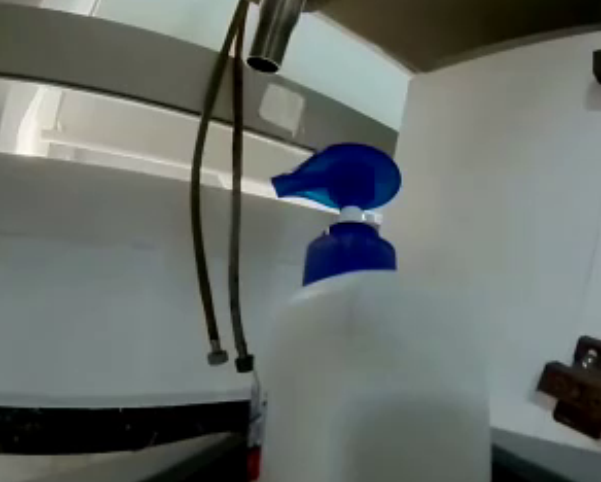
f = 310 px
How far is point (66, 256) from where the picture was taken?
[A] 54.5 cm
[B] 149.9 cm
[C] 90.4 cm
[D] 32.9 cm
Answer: [D] 32.9 cm
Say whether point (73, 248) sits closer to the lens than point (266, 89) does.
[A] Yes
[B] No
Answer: [A] Yes
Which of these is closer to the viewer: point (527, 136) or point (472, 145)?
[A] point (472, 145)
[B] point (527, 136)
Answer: [B] point (527, 136)
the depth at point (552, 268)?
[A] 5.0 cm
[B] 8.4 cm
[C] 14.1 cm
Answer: [C] 14.1 cm
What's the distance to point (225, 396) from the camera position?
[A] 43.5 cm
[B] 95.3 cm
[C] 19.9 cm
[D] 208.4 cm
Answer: [A] 43.5 cm
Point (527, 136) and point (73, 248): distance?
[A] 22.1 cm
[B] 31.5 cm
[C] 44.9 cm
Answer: [C] 44.9 cm
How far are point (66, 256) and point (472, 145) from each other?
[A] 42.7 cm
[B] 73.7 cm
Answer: [A] 42.7 cm
